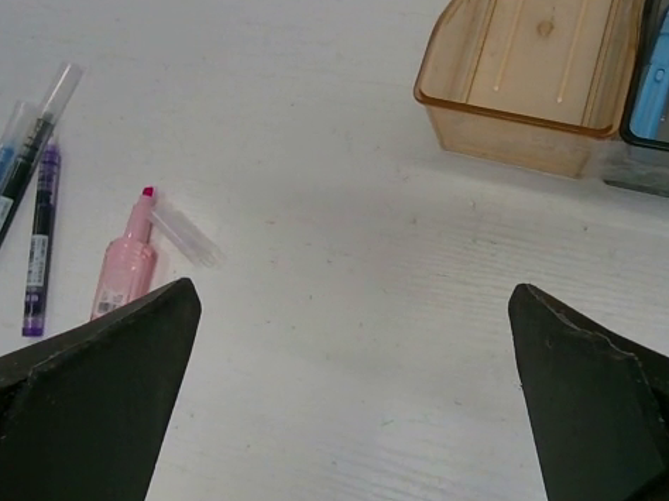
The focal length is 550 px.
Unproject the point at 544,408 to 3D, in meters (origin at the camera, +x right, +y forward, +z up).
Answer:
(0.047, 0.121, -0.035)

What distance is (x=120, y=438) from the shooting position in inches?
4.42

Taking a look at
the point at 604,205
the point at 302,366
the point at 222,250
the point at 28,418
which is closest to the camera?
the point at 28,418

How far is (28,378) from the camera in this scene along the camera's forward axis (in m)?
0.086

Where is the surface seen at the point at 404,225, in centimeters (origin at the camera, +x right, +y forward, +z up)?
(3.6, 27.9, 1.3)

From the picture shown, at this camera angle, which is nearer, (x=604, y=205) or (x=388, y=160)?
(x=604, y=205)

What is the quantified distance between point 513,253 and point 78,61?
0.295 metres

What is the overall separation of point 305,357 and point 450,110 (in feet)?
0.462

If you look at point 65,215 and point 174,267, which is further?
point 65,215

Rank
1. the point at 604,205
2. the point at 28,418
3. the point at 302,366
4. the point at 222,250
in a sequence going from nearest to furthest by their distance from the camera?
the point at 28,418 → the point at 604,205 → the point at 302,366 → the point at 222,250

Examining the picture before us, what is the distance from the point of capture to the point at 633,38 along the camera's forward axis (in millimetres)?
215

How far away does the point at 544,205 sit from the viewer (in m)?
0.261

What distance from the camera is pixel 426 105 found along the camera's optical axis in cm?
22.1

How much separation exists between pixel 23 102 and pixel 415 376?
30.2 centimetres

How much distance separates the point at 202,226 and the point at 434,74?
0.154 meters

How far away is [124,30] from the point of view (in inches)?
13.95

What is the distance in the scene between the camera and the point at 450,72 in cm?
25.8

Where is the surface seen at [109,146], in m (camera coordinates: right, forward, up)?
(-0.135, 0.341, 0.063)

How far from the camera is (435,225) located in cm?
27.5

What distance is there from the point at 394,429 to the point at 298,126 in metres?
0.167

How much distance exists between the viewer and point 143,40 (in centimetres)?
34.9

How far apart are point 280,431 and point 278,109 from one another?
17.2 cm
